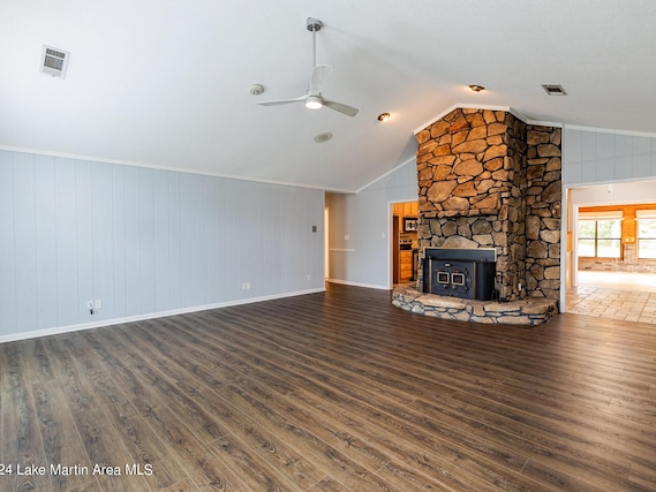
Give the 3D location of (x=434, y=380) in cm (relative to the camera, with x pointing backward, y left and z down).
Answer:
(-315, -97, 123)

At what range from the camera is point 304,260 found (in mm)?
8084

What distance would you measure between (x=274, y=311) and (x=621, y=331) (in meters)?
5.17

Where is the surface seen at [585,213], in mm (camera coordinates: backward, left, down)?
(-12297, -9314, -1170)

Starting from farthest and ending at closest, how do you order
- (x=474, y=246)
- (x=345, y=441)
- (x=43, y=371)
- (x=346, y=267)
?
(x=346, y=267), (x=474, y=246), (x=43, y=371), (x=345, y=441)

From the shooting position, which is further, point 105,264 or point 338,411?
point 105,264

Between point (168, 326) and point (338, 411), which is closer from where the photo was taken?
point (338, 411)

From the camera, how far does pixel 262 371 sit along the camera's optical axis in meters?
3.47

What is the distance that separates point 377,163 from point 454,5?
16.5 ft

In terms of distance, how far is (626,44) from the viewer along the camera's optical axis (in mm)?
2635

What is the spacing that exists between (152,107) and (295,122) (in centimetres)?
193

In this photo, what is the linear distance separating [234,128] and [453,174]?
12.1 feet

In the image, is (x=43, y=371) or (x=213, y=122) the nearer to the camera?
(x=43, y=371)

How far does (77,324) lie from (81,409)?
2.96 metres

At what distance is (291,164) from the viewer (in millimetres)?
6702

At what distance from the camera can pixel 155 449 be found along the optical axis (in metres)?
2.23

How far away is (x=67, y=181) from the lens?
5.11 meters

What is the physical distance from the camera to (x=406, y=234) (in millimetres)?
9272

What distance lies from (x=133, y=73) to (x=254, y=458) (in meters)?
3.87

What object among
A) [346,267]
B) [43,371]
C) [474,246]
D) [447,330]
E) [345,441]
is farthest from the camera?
[346,267]

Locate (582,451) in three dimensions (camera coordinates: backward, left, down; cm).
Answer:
(-208, -156, 125)

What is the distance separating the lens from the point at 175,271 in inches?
240

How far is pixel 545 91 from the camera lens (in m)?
4.18
